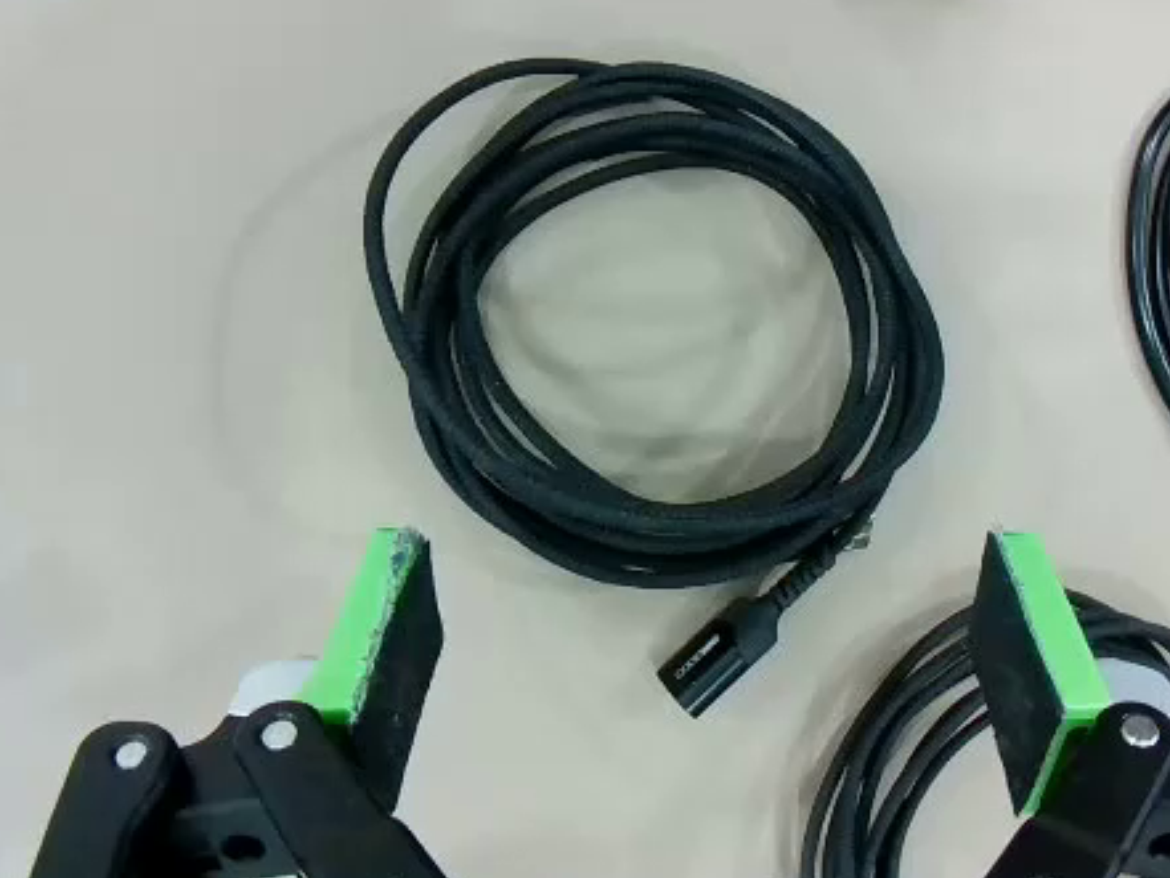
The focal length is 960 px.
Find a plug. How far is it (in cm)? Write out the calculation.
Pixel: (736, 640)
Endpoints: (675, 695), (773, 602)
Size in pixels = sqrt((773 - 675)**2 + (695 - 602)**2) = 135 px
Real size ~ 3.5 cm
Depth = focal length * real size / size in pixels = 960 * 3.5 / 135 = 24.9 cm
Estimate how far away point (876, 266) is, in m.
0.248
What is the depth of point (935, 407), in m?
0.246
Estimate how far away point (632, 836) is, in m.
0.248
